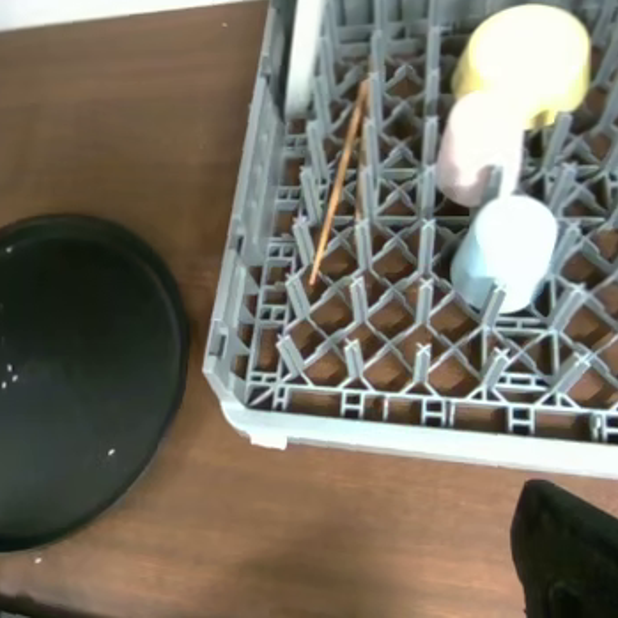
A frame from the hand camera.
**Question:** Which side of the frame, right or left, holds the light-blue cup at (507, 252)?
**Answer:** right

**Question:** If one sentence says the light-blue cup at (507, 252) is not left of centre and another says the light-blue cup at (507, 252) is not right of centre, which sentence is wrong, the first or the second?
**Answer:** the second

